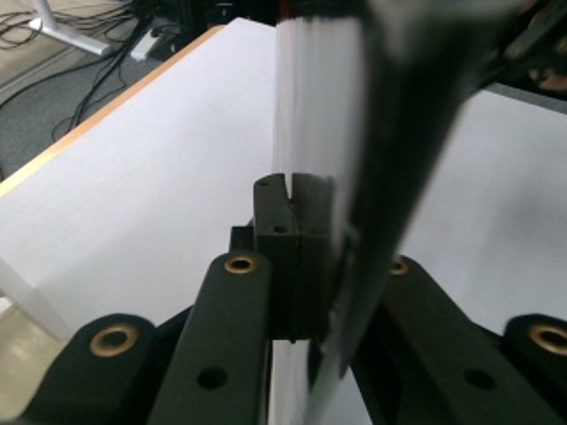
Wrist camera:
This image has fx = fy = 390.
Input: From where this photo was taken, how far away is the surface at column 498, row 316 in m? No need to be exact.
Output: 0.31 m
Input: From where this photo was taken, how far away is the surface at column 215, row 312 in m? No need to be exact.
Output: 0.07 m
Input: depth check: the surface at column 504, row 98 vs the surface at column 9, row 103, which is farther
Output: the surface at column 9, row 103
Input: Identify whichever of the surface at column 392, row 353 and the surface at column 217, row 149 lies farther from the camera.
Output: the surface at column 217, row 149
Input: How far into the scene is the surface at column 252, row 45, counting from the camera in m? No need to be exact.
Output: 0.53 m
